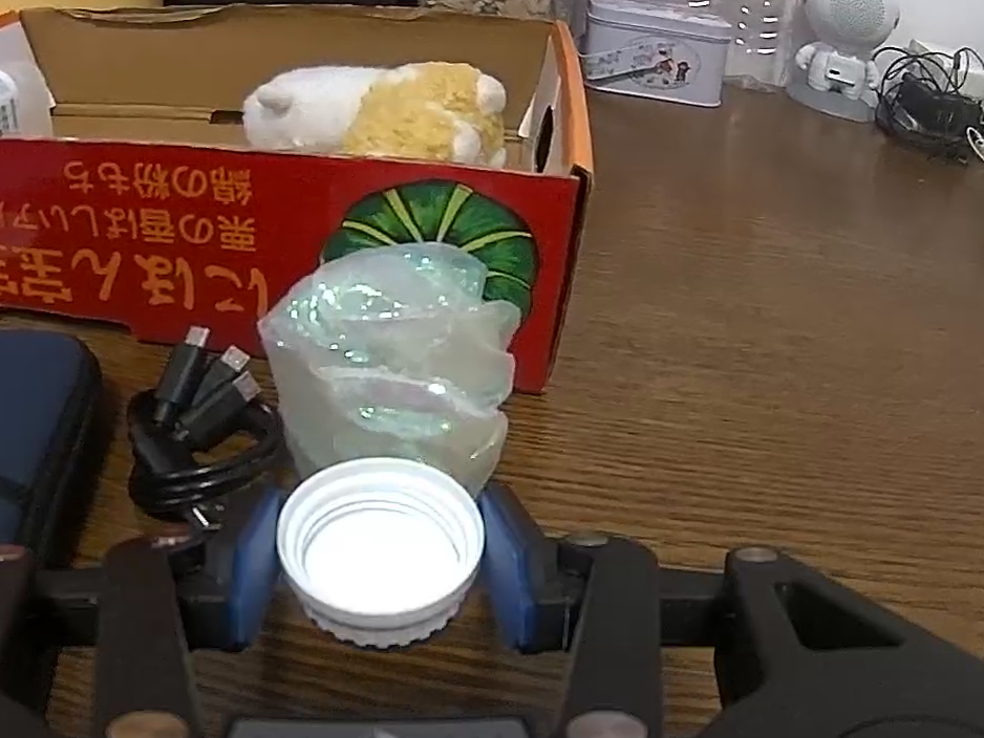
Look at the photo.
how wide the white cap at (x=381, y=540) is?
I'd say 0.031 metres.

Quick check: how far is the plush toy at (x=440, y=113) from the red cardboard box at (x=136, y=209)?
Around 0.122 metres, point to point.

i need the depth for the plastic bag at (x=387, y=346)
0.163 metres or so.

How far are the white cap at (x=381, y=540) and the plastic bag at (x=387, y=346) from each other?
Best guess: 0.052 metres.

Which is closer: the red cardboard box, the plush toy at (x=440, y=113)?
The red cardboard box is closer.

